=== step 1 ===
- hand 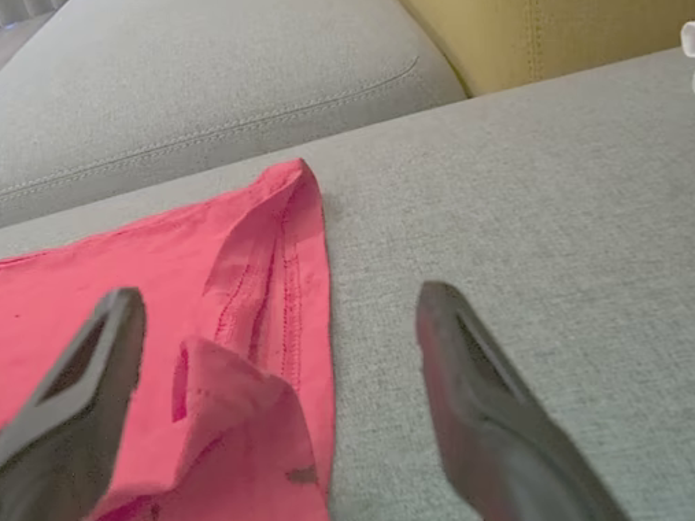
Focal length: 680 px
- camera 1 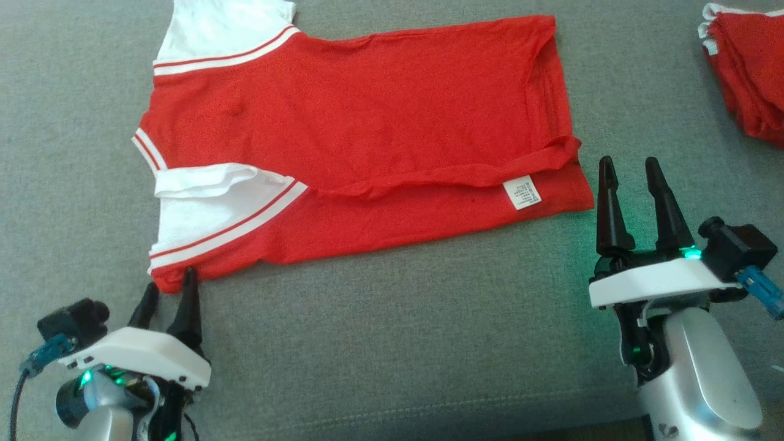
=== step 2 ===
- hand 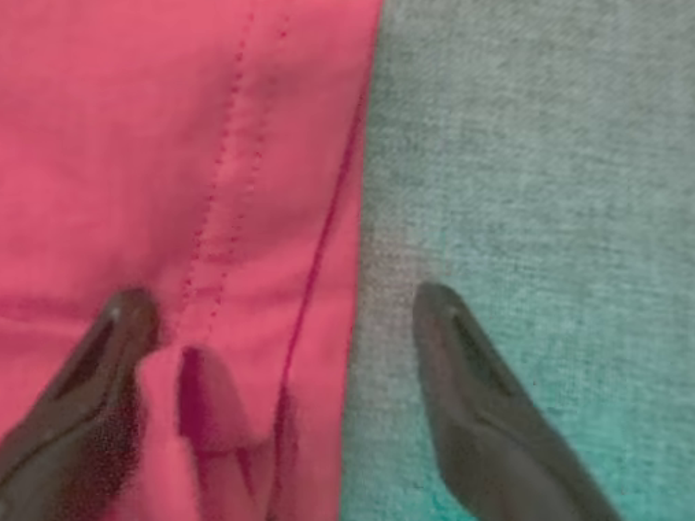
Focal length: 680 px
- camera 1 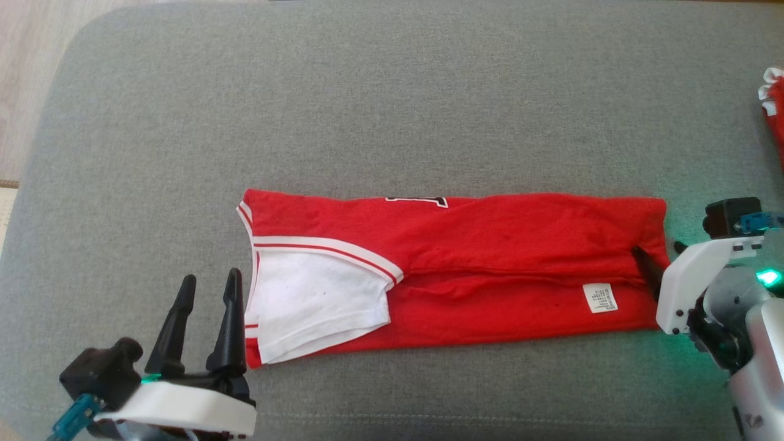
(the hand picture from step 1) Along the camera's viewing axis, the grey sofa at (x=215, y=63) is 60.3 centimetres out.
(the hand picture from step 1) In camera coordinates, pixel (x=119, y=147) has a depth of 55.5 centimetres.
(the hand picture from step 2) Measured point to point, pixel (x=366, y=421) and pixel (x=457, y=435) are 2.1 centimetres apart.
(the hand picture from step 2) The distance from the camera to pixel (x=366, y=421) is 10.2 centimetres.
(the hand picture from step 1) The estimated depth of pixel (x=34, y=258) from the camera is 31.5 centimetres.
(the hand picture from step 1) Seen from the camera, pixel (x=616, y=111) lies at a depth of 32.4 centimetres.
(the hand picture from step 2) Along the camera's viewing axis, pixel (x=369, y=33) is 9.6 centimetres out.
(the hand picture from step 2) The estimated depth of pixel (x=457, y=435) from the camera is 8.4 centimetres.
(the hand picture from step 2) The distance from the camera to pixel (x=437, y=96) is 10.9 centimetres.
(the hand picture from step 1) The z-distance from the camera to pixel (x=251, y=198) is 29.5 centimetres.
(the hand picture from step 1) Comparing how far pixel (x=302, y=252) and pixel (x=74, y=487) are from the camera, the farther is pixel (x=302, y=252).
